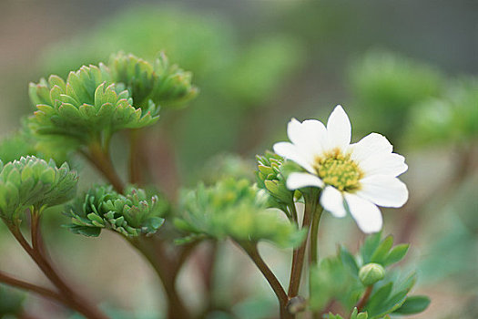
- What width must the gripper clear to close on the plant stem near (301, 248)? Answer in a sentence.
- The plant stem near (301, 248) measures 0.2 cm across.
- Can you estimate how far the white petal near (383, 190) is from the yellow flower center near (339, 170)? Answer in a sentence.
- The vector from the yellow flower center near (339, 170) to the white petal near (383, 190) has a length of 0.9 cm.
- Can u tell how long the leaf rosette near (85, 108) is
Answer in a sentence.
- The estimate for the length of the leaf rosette near (85, 108) is 2.5 cm.
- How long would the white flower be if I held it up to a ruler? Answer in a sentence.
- In real life, the white flower is about 2.5 cm long.
